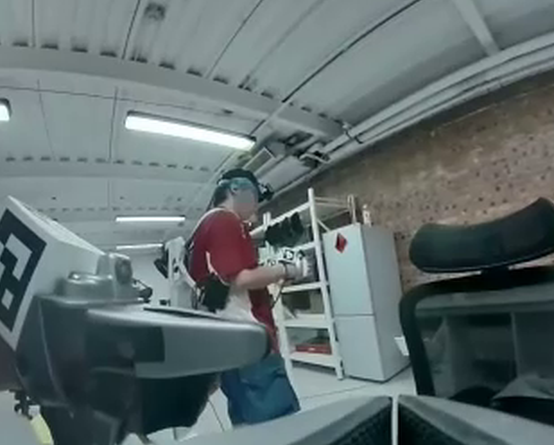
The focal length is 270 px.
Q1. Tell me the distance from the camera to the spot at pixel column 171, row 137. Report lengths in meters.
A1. 3.30 m

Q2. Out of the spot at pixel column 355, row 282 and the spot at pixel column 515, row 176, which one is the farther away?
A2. The spot at pixel column 355, row 282

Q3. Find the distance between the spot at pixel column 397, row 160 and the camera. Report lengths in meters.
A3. 2.61 m

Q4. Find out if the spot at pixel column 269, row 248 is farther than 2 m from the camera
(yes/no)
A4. Yes

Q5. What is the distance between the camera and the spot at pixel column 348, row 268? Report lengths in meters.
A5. 2.39 m

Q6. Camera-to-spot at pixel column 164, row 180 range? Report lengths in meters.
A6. 4.05 m

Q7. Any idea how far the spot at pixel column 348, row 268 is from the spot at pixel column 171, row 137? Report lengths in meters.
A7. 2.49 m

